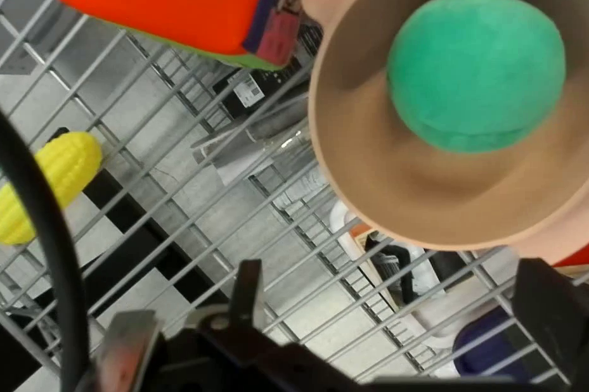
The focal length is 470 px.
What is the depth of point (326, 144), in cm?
20.6
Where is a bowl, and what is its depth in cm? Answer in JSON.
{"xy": [441, 211], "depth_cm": 22.8}
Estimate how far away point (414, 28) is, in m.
0.18
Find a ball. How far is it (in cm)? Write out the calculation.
Location: (476, 75)
Opposite edges: (387, 75), (565, 75)
Apparent size = 565 − 387 = 178 px
Real size ≈ 6.6 cm
Distance from the camera = focal length × real size ÷ apparent size = 470 × 6.6 ÷ 178 = 17.4 cm
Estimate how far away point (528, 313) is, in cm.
15.4
